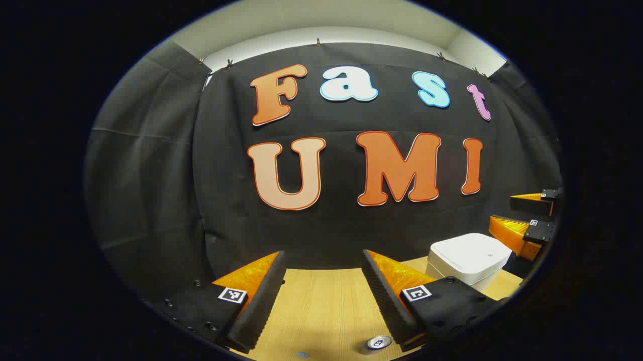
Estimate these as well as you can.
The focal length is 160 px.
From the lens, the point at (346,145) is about 21.1 inches away.
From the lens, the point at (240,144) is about 22.5 inches away.
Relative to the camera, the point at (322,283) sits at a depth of 20.8 inches.
